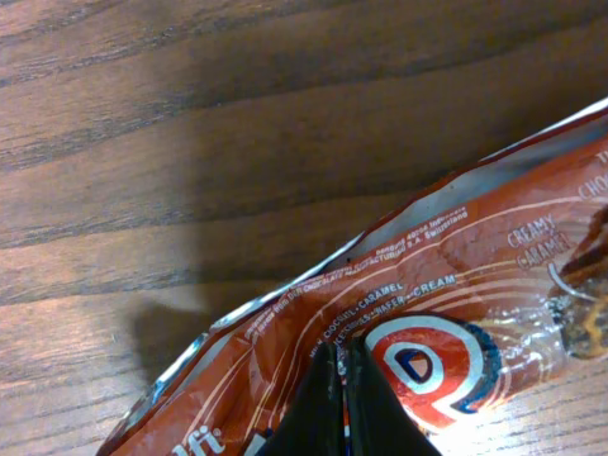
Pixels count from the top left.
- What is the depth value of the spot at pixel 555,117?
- Estimated at 8.6 cm.
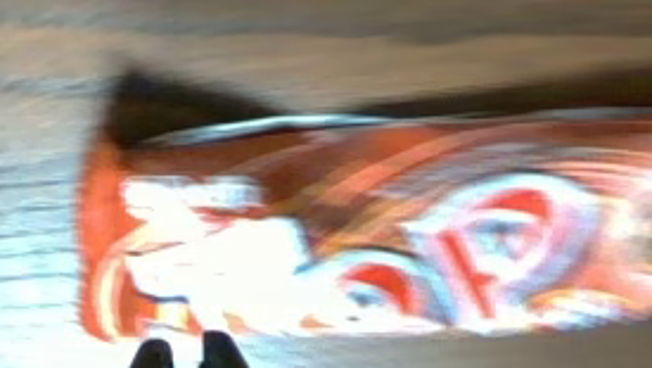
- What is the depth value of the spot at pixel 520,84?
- Estimated at 17.5 cm.
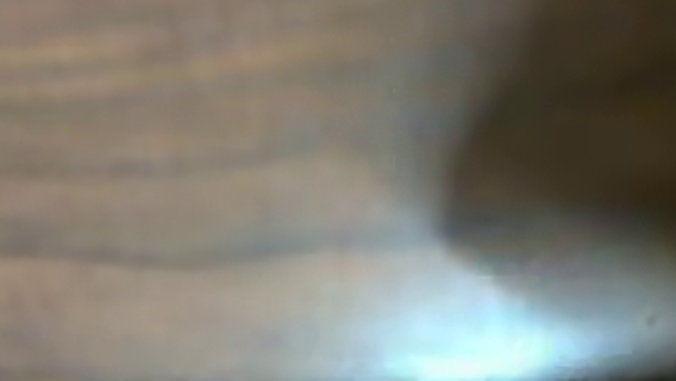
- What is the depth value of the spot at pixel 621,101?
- Estimated at 10.8 cm.
